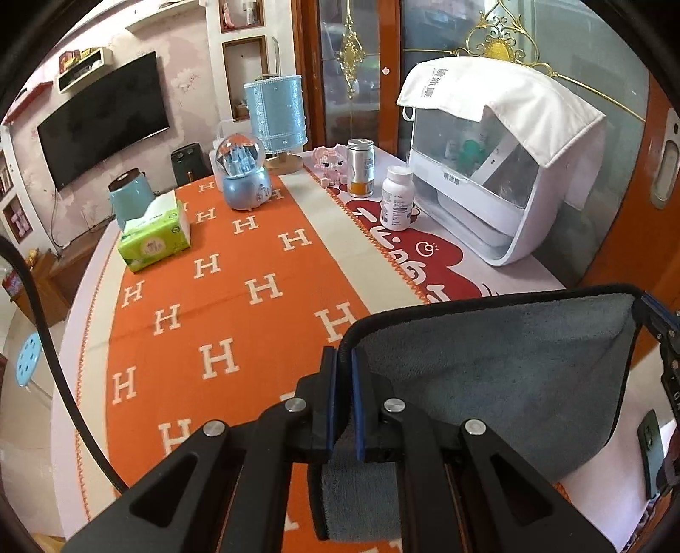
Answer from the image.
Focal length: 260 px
**Question:** what's the real distance the white plastic pill bottle at <398, 198> to the white cloth-covered appliance at <502, 170>
**Answer:** 164 millimetres

**Question:** Give an estimate of the distance between pixel <335, 303> and pixel <465, 239>.
**Answer:** 243 millimetres

**Question:** Find the depth of the white cloth-covered appliance at <502, 170>.
**Answer:** 264 millimetres

